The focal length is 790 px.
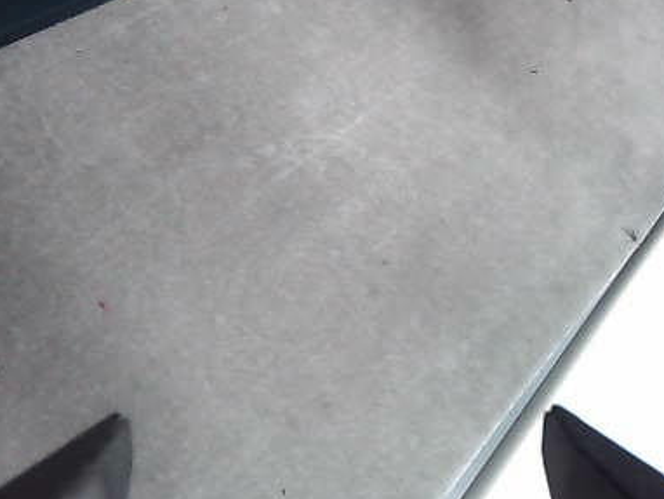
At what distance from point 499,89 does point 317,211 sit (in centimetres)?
14.3

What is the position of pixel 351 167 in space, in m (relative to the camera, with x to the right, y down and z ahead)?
(0.009, -0.038, 0.369)

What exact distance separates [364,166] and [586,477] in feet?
0.918

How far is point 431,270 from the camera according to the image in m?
0.364

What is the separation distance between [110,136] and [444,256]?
0.519 feet

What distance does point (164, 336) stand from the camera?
11.90 inches

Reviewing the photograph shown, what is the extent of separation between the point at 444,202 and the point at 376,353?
0.090m

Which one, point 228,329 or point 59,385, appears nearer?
point 59,385

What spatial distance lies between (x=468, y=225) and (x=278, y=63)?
120 millimetres

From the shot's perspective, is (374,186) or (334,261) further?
(374,186)

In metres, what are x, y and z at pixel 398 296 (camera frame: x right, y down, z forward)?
(0.030, 0.021, 0.351)

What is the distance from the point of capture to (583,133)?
17.39 inches

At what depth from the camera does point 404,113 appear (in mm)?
395

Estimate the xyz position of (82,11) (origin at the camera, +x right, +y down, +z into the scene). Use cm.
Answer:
(-10.9, -10.4, 34.5)

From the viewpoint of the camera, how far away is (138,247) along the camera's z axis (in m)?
0.312

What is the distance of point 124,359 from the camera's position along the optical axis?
0.961 feet

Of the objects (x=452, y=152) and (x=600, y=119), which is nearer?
(x=452, y=152)

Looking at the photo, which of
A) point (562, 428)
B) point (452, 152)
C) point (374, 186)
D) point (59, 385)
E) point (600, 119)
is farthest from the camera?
point (600, 119)

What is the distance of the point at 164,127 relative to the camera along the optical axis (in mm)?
338

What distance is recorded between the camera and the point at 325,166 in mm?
364

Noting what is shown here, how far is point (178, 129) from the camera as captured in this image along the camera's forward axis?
341mm

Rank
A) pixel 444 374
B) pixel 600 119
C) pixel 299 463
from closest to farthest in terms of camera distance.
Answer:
1. pixel 299 463
2. pixel 444 374
3. pixel 600 119
